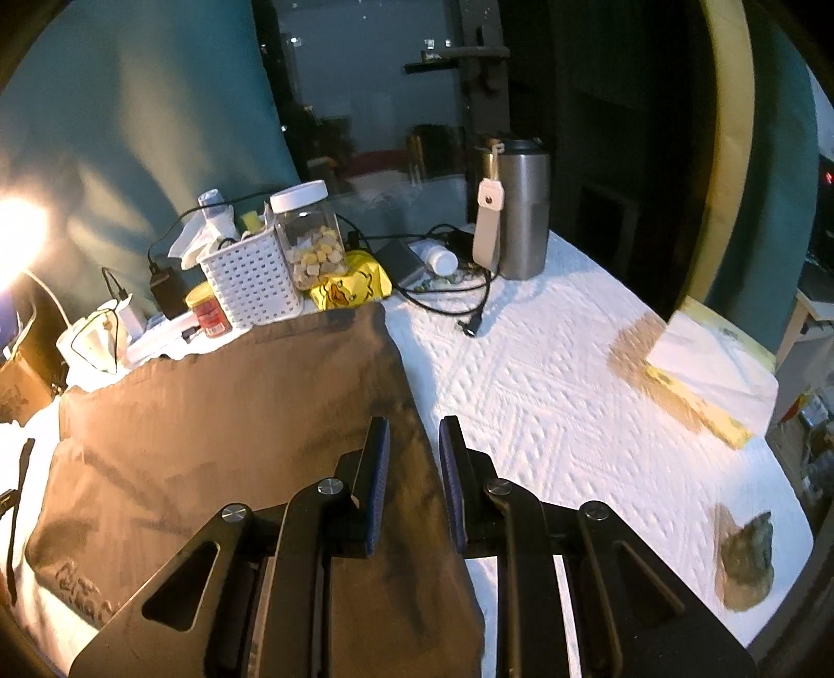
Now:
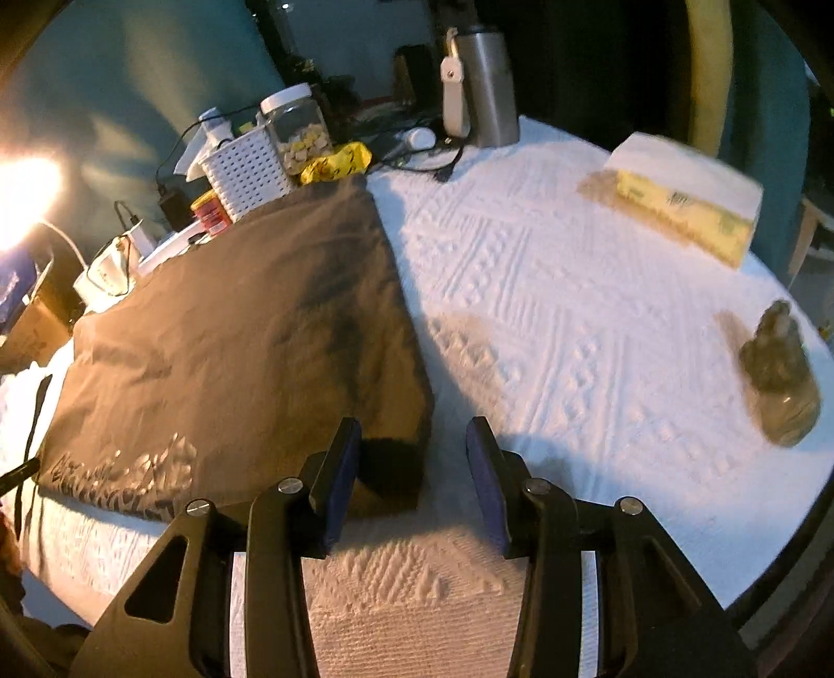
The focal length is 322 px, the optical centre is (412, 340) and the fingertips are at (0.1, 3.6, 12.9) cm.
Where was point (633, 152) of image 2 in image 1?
[674, 344]
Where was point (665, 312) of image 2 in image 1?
[670, 519]
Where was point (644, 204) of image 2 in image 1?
[669, 389]
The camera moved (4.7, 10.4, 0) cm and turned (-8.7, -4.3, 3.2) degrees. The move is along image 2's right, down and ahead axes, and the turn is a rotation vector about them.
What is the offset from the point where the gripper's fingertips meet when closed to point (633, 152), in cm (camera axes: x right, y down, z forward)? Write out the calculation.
Match in image 1: (674, 344)
Lens distortion: too large to triangulate
Depth by eye ≈ 16.6 cm
Right of the camera ≈ 16.4 cm
Down from the camera ≈ -14.0 cm
Offset = (right, down, depth) − fingertips = (16.4, -14.0, 16.6) − (0.1, 3.6, 12.9) = (16.3, -17.6, 3.7) cm
Between the fingers? no
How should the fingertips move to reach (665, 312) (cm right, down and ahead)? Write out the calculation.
Match in image 1: (670, 519)
Lens distortion: too large to triangulate
Depth by eye ≈ 13.8 cm
Right of the camera ≈ 14.1 cm
Down from the camera ≈ -1.5 cm
Offset = (right, down, depth) − fingertips = (14.1, -1.5, 13.8) − (0.1, 3.6, 12.9) = (14.0, -5.1, 0.9) cm
Between the fingers? no
